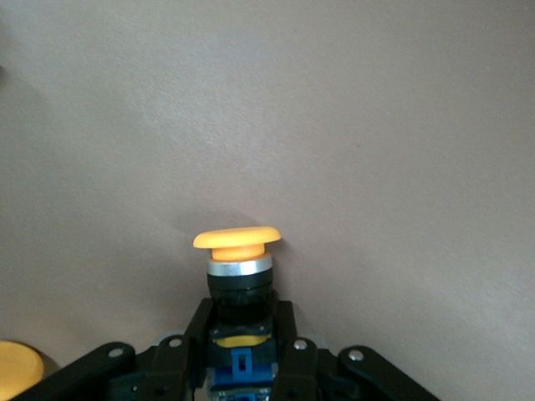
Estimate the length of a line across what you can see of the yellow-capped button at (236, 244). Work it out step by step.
Actual span ≈ 3.2 cm
Opposite edges: (203, 248), (274, 241)
Apparent span = √((274 - 203)² + (248 - 241)²) = 71 px
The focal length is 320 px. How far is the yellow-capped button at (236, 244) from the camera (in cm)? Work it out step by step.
Distance from the camera = focal length · actual span / apparent span = 320 · 3.2 / 71 = 14.4 cm
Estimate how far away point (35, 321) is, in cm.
16.5
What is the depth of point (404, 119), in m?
0.166
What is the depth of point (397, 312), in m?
0.163
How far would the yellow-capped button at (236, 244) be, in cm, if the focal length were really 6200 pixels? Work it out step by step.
Distance from the camera = focal length · actual span / apparent span = 6200 · 3.2 / 71 = 279.4 cm
